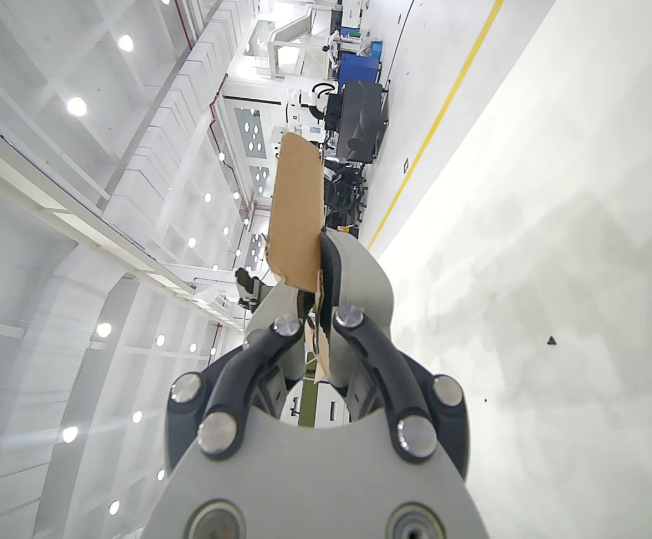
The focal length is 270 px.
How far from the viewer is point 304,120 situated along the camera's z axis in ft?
10.215

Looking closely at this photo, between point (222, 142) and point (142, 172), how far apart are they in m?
3.214

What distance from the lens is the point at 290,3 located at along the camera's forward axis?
5.770 meters

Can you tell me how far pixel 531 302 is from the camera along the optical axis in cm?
22.8

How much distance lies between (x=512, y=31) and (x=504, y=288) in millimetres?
1533

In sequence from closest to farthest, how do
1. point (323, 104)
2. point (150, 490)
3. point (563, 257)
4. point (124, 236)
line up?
point (563, 257), point (323, 104), point (124, 236), point (150, 490)

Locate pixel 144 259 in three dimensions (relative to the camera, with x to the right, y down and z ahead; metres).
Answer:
(-3.008, -0.171, 4.327)

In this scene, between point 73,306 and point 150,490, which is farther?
point 150,490

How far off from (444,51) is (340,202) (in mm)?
2117

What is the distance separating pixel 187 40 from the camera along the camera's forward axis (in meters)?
4.881

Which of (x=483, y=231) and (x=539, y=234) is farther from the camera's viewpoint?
(x=483, y=231)

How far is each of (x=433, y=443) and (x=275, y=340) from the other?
0.164 feet

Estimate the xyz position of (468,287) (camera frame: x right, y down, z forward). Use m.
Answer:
(0.179, 0.022, 0.327)

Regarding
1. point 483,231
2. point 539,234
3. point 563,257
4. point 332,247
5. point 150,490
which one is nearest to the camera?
point 332,247

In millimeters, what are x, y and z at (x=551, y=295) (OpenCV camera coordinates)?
(187, 22, 207)

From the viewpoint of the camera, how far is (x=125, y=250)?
401.4 cm

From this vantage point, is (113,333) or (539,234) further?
(113,333)

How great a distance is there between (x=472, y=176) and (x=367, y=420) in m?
0.358

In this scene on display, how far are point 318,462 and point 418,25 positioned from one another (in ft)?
11.073

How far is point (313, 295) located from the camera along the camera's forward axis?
114 mm

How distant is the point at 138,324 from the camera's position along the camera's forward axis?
4737 millimetres

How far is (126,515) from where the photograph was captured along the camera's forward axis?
172.86 inches

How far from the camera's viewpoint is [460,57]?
148.6 cm
